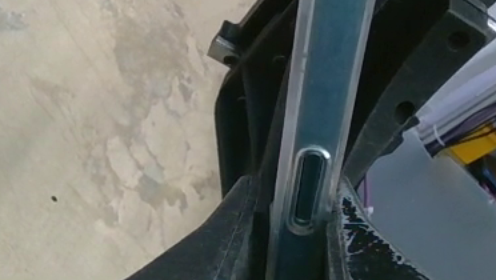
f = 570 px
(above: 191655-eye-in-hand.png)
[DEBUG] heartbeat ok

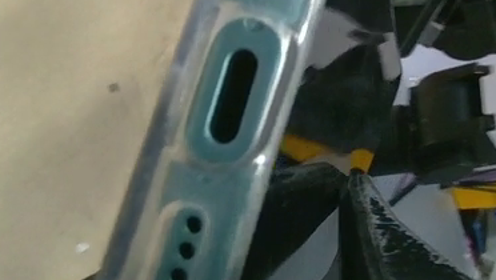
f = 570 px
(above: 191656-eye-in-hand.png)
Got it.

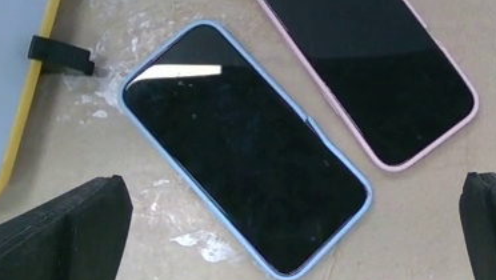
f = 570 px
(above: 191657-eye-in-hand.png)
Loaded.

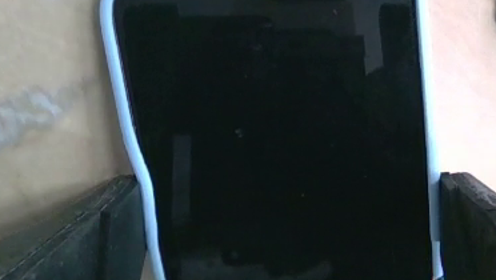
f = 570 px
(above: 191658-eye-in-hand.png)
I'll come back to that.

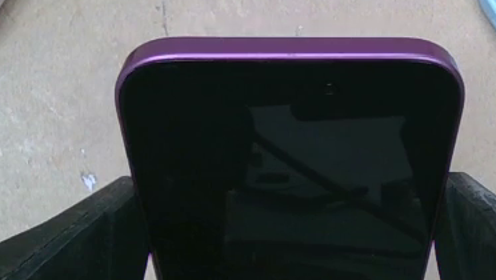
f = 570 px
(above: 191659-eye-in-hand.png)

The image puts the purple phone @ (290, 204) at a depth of 13.2 cm.
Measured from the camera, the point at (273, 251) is 14.2 cm away.
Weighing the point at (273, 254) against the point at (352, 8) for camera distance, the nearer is the point at (273, 254).
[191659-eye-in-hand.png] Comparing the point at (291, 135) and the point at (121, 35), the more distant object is the point at (121, 35).
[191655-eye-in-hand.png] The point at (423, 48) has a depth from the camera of 19.5 cm.
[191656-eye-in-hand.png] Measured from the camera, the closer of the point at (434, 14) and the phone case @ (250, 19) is the phone case @ (250, 19).
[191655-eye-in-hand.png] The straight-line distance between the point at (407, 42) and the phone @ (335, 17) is 11.6 cm.
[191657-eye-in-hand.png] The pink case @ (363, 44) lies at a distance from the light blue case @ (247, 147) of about 9.1 cm.
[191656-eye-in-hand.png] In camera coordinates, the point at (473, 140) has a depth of 43.8 cm.
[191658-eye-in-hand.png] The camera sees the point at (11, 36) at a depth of 12.9 cm.
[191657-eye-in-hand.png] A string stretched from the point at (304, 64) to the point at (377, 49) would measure 4.4 cm.
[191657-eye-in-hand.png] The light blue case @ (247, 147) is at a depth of 33.2 cm.
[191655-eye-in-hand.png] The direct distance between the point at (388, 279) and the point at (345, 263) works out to 0.8 cm.
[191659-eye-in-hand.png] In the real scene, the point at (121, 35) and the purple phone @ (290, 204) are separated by 14.9 cm, point to point.
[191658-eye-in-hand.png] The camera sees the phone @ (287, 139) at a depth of 14.1 cm.
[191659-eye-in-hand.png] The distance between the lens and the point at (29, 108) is 25.0 cm.
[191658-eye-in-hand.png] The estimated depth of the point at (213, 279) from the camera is 15.1 cm.
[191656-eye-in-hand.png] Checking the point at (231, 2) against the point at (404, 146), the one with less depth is the point at (231, 2).
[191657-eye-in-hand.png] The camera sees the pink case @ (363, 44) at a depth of 33.2 cm.
